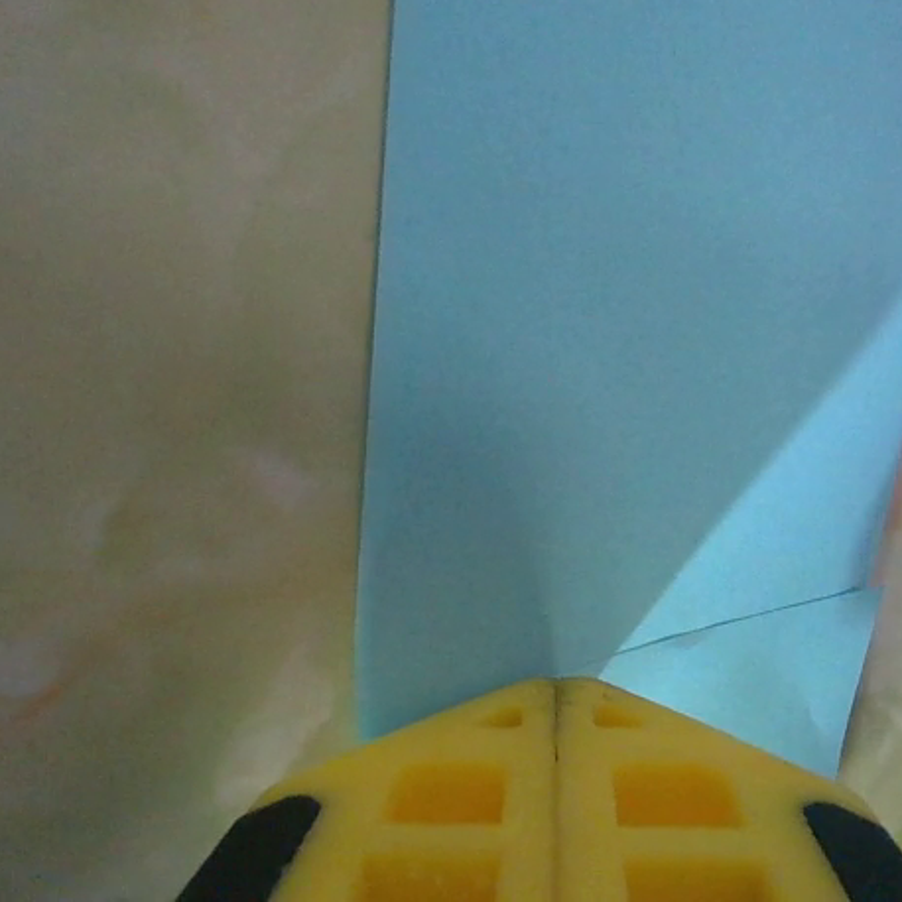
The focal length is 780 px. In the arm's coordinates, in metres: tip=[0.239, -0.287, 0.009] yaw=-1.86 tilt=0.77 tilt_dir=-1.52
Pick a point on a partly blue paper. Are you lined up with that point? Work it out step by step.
Partly blue paper: pixel (676, 178)
Where the gripper would land if it went straight down: (556, 670)
Offset right in the image ≈ 0.015 m
Offset up in the image ≈ 0.059 m
Image right, in the arm's axes = (cos(yaw), sin(yaw)) = (cos(-1.86), sin(-1.86)) = (-0.285, -0.958)
Image up, in the arm's axes = (-sin(yaw), cos(yaw)) = (0.958, -0.285)
Move = offset right × image right + offset up × image up = 0.015 × (-0.285, -0.958) + 0.059 × (0.958, -0.285) = (0.052, -0.031) m
Target = tip + move = (0.239, -0.287) + (0.052, -0.031) = (0.291, -0.318) m
Distance to move = √(0.052² + (-0.031)²) = 0.061 m
Lined up (within 0.02 m)? 0.061 ≥ 0.02, so no
